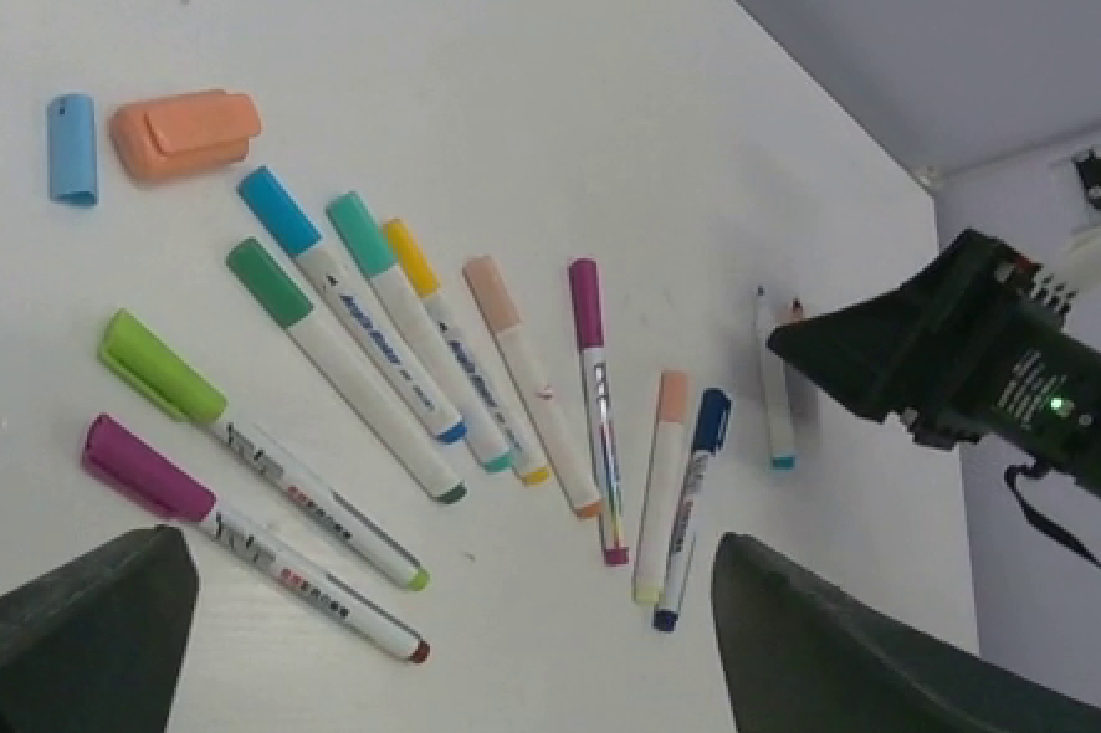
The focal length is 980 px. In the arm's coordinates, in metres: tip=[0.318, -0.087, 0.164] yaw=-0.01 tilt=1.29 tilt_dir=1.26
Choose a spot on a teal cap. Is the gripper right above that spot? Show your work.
Teal cap: pixel (364, 239)
Going straight down, the gripper lands at: (32, 609)
Offset right in the picture: about 0.098 m
Offset up in the picture: about 0.140 m
Picture right, in the arm's axes = (cos(yaw), sin(yaw)) = (cos(-0.01), sin(-0.01)) = (1.000, -0.010)
Picture up, in the arm's axes = (-sin(yaw), cos(yaw)) = (0.010, 1.000)
Move = offset right * picture right + offset up * picture up = 0.098 * (1.000, -0.010) + 0.140 * (0.010, 1.000) = (0.099, 0.139) m
Goal = tip + move = (0.318, -0.087) + (0.099, 0.139) = (0.417, 0.052) m
Distance to move = sqrt(0.099^2 + 0.139^2) = 0.171 m
Lined up (within 0.02 m)? 0.171 >= 0.02, so no
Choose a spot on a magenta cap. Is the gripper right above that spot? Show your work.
Magenta cap: pixel (115, 455)
Going straight down, the gripper lands at: (32, 609)
Offset right in the picture: about 0.014 m
Offset up in the picture: about 0.043 m
Picture right, in the arm's axes = (cos(yaw), sin(yaw)) = (cos(-0.01), sin(-0.01)) = (1.000, -0.010)
Picture up, in the arm's axes = (-sin(yaw), cos(yaw)) = (0.010, 1.000)
Move = offset right * picture right + offset up * picture up = 0.014 * (1.000, -0.010) + 0.043 * (0.010, 1.000) = (0.014, 0.043) m
Goal = tip + move = (0.318, -0.087) + (0.014, 0.043) = (0.332, -0.044) m
Distance to move = sqrt(0.014^2 + 0.043^2) = 0.045 m
Lined up (within 0.02 m)? 0.045 >= 0.02, so no
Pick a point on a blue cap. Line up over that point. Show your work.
Blue cap: pixel (259, 190)
Going straight down, the gripper lands at: (32, 609)
Offset right in the picture: about 0.053 m
Offset up in the picture: about 0.143 m
Picture right, in the arm's axes = (cos(yaw), sin(yaw)) = (cos(-0.01), sin(-0.01)) = (1.000, -0.010)
Picture up, in the arm's axes = (-sin(yaw), cos(yaw)) = (0.010, 1.000)
Move = offset right * picture right + offset up * picture up = 0.053 * (1.000, -0.010) + 0.143 * (0.010, 1.000) = (0.054, 0.142) m
Goal = tip + move = (0.318, -0.087) + (0.054, 0.142) = (0.372, 0.055) m
Distance to move = sqrt(0.054^2 + 0.142^2) = 0.152 m
Lined up before the move (within 0.02 m)? 0.152 >= 0.02, so no
